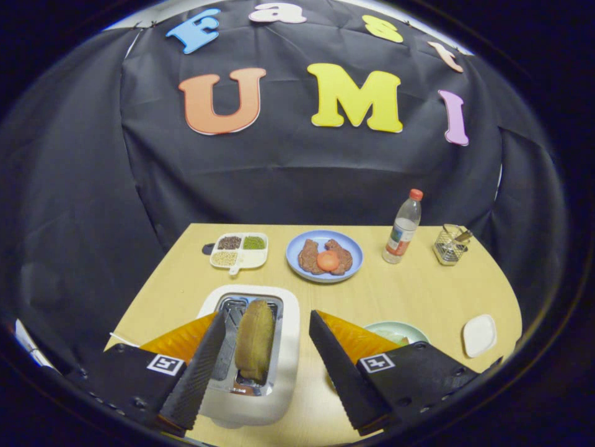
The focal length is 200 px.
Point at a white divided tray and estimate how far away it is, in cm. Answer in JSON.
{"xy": [251, 258], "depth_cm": 52.6}
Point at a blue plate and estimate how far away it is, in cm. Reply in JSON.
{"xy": [320, 234], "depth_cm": 59.7}
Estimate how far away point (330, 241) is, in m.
0.563
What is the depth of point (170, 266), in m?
0.507
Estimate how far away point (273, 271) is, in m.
0.497
